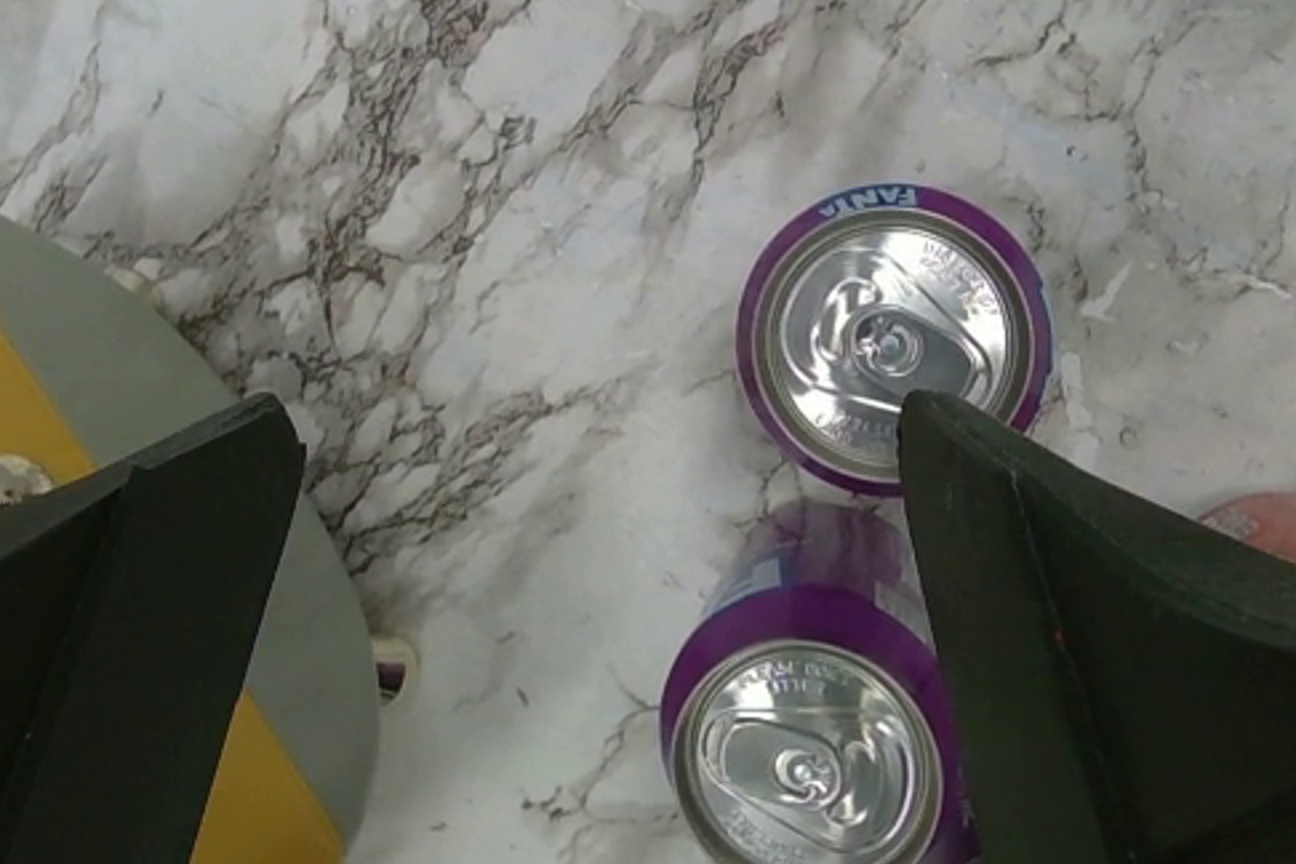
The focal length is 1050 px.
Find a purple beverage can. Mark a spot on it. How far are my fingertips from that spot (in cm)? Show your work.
Where the fingertips would meet: pixel (596, 416), depth ≈ 14.9 cm
Purple beverage can: pixel (894, 286), depth ≈ 20.5 cm
Forward = object depth − fingertip depth = 20.5 − 14.9 = 5.6 cm
Right of the fingertips ≈ 5.6 cm
Down from the fingertips ≈ -1.8 cm
Straight-line distance = √(forward² + right² + down²) = √(5.6² + 5.6² + (-1.8)²) = 8.1 cm
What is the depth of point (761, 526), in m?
0.325
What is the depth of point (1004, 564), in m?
0.104
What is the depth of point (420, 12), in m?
0.350
